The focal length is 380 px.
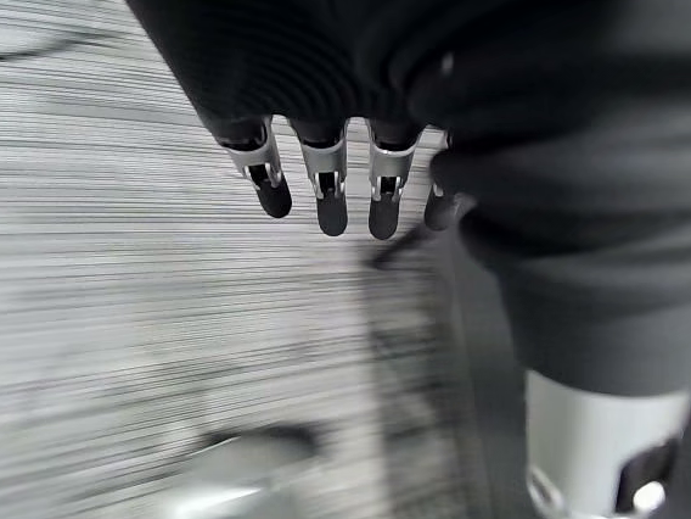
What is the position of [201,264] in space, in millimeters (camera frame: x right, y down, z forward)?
(-217, 9, 583)

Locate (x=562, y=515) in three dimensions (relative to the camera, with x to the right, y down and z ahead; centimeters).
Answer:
(5.7, 6.7, 9.2)

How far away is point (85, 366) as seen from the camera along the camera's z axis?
49.2 cm

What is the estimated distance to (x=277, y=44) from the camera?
0.232 feet

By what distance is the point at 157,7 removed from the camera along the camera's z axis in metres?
0.067

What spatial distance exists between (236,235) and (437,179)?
568 mm

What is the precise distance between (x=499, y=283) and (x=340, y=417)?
0.576m

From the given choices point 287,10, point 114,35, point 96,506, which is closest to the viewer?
point 287,10

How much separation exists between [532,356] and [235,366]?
0.536m

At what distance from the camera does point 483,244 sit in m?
0.078

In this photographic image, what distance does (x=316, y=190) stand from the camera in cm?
15.8

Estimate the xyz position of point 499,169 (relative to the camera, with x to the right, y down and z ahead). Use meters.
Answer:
(0.026, -0.015, 0.064)

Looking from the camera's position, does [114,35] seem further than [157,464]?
Yes

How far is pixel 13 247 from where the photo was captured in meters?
0.505

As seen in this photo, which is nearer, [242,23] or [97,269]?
[242,23]

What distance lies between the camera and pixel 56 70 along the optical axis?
0.584 meters

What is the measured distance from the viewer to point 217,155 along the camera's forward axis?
644 mm

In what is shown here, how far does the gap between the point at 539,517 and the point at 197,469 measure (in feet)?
1.712

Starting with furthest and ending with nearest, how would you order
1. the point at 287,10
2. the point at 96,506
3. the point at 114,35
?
the point at 114,35
the point at 96,506
the point at 287,10

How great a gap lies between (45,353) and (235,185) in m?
0.343

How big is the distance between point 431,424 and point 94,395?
0.519 m

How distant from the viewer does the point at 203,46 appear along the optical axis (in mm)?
73

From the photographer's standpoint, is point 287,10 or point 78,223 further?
point 78,223
